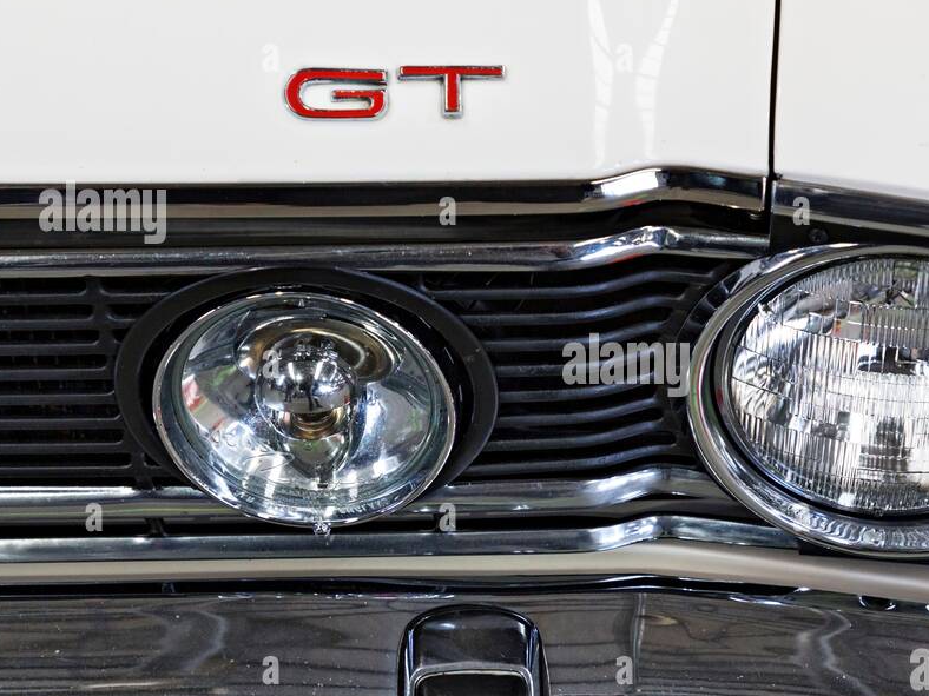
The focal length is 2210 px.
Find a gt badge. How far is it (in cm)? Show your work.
Location: (375, 90)
Edge pixels: (287, 97), (502, 75)
Span in the image = √((502 − 287)² + (97 − 75)²) = 216 px
Real span ≈ 10.1 cm
Distance from the camera = focal length × real span / span in the image = 2210 × 10.1 / 216 = 103.3 cm
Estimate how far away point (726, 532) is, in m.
1.160
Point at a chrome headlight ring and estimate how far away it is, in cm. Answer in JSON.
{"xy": [903, 530], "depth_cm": 112.0}
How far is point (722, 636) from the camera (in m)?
1.160
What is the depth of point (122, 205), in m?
1.023
